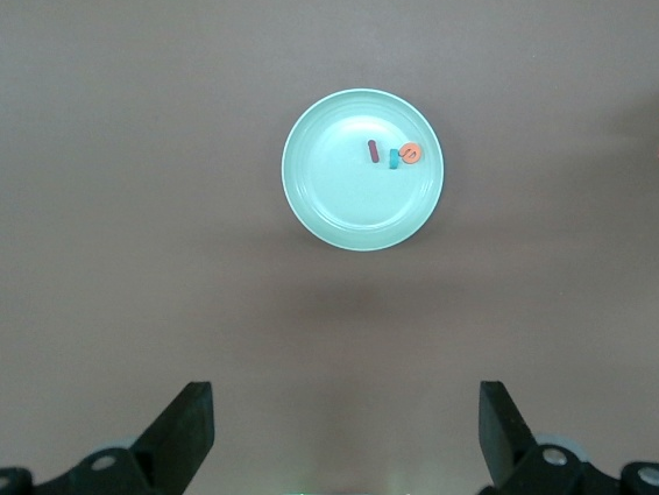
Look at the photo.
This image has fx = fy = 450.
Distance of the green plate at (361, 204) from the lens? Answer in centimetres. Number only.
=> 57.6
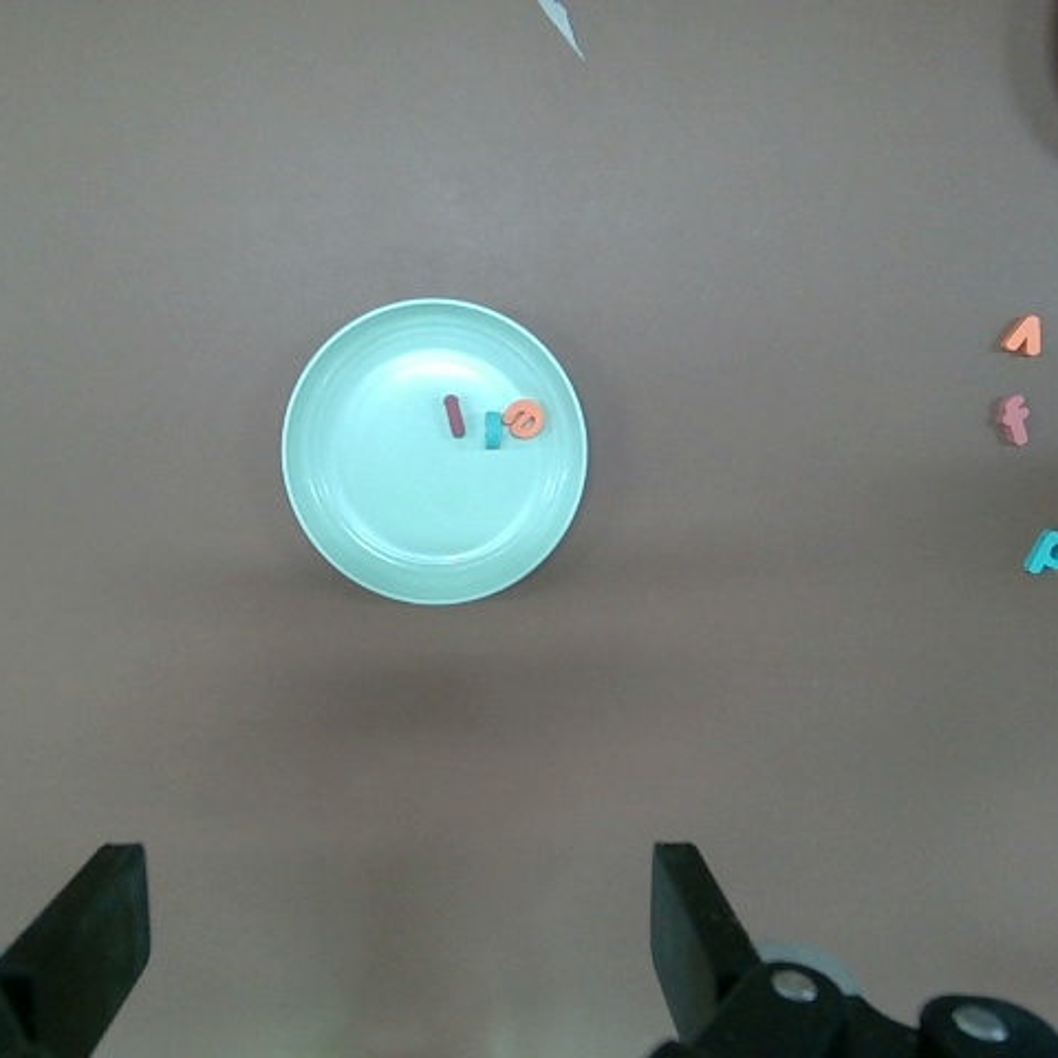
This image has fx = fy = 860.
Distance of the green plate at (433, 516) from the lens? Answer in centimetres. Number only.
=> 57.7
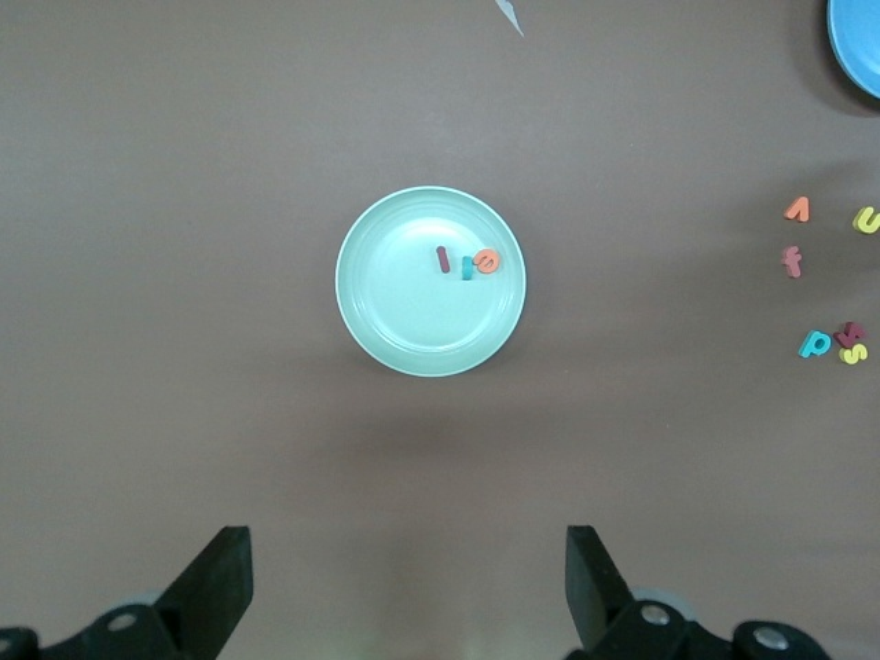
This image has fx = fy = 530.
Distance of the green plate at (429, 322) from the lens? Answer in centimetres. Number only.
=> 57.7
